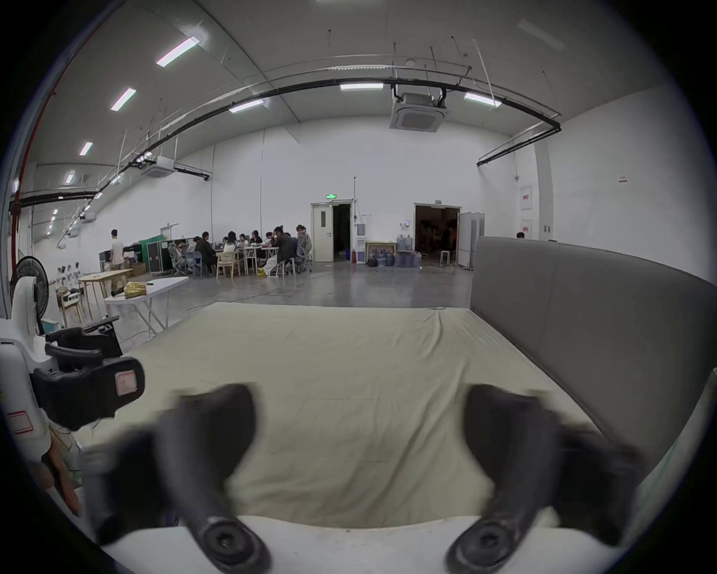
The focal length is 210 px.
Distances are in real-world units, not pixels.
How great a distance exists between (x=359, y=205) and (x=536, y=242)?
663.4 cm

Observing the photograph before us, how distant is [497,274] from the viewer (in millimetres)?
1026

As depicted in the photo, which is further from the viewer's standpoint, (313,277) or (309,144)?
(309,144)

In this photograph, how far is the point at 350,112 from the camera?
562.2 cm

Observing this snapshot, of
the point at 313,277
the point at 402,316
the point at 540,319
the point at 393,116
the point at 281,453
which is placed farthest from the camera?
the point at 313,277

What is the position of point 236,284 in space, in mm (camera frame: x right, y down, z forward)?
(-2763, -58, 4313)

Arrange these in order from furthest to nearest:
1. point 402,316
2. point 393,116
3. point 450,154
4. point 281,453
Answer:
1. point 450,154
2. point 393,116
3. point 402,316
4. point 281,453

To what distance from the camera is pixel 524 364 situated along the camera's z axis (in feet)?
2.223

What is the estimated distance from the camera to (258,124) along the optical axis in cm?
565.2

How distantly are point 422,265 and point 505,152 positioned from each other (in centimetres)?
455.1

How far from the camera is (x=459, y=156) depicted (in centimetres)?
607.4

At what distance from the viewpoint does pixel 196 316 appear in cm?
119.4

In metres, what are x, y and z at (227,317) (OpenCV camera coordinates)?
(-0.858, 0.202, 1.220)

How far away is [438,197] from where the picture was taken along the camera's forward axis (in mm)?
6535

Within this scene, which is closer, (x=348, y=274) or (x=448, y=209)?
(x=348, y=274)

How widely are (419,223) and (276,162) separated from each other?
5689 millimetres

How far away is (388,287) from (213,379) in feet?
12.342

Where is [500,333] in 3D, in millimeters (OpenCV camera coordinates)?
(769, 252, 971)

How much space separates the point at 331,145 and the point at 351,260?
13.667 feet

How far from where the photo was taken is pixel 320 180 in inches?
260.46

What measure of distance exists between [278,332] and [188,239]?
9.104 meters

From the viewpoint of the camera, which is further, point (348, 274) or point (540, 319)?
point (348, 274)

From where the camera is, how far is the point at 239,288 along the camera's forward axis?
3977 millimetres
